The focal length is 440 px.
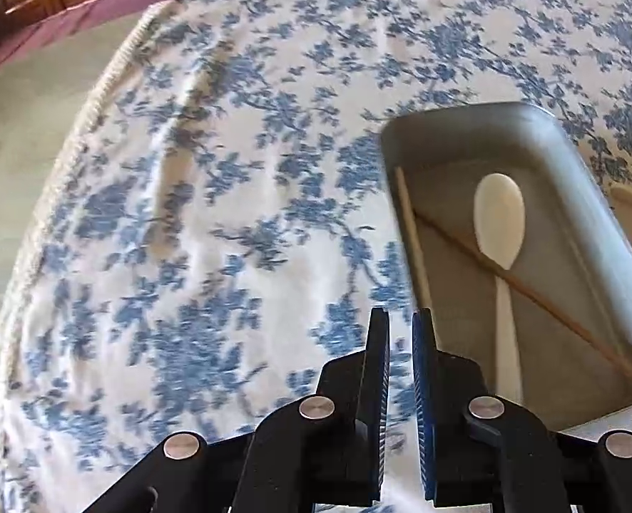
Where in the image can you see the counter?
[11, 128]

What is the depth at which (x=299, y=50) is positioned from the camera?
441mm

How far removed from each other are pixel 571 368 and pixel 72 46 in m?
0.81

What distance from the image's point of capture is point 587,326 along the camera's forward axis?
22.2 cm

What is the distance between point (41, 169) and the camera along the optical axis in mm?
418

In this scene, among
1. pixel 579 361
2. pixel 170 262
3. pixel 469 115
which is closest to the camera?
pixel 579 361

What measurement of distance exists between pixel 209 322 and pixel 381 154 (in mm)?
152

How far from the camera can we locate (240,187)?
337mm

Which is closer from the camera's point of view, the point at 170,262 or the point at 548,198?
the point at 548,198

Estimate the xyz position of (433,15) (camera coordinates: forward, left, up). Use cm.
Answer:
(44.7, -12.9, 28.4)

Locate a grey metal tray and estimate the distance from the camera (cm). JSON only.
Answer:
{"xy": [617, 228], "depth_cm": 19.5}

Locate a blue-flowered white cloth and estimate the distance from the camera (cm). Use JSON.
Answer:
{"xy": [232, 171], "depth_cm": 34.9}

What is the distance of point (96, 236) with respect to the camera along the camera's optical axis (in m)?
0.34

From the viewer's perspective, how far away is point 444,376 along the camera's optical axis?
89 mm

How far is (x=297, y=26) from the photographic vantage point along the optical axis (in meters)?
0.48

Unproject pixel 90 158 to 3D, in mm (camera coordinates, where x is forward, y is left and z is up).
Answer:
(404, 238, 93)

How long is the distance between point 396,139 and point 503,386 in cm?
16.9

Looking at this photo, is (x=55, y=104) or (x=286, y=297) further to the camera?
(x=55, y=104)

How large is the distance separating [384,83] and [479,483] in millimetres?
375

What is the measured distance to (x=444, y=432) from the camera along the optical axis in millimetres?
73
